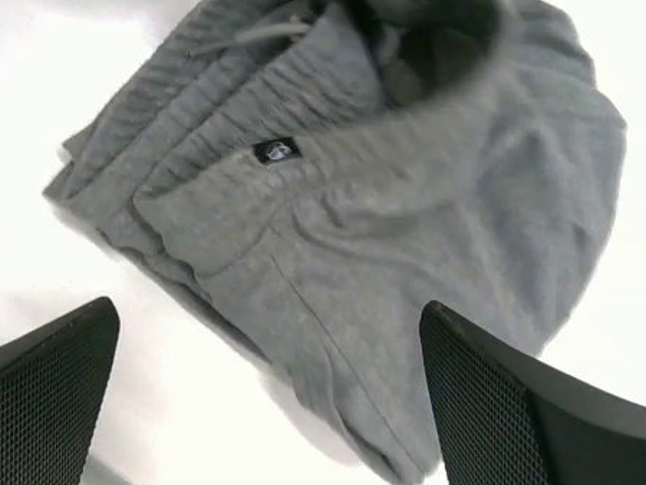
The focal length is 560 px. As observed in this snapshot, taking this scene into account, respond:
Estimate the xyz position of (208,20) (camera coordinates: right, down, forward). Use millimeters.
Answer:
(-56, -110, 276)

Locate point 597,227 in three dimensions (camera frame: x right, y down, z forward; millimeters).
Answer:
(161, -9, 338)

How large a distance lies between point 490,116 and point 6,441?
27.4 centimetres

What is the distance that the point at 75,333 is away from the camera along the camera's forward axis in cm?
11.9

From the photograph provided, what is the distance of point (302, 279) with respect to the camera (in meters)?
0.304

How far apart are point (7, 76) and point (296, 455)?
0.256 metres

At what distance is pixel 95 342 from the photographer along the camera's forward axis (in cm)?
13.2

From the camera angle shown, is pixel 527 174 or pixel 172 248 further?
pixel 527 174

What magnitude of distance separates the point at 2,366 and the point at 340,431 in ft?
0.802

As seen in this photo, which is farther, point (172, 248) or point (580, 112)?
point (580, 112)

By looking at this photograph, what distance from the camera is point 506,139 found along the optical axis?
31.2 centimetres

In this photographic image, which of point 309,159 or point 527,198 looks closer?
point 309,159

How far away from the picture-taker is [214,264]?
0.288 meters

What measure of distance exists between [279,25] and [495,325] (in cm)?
19.9

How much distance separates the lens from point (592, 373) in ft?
1.231

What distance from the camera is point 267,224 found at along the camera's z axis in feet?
0.969

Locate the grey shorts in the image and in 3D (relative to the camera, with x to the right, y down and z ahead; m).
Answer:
(376, 171), at (0.028, -0.037, 0.297)

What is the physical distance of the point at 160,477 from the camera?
1.006ft
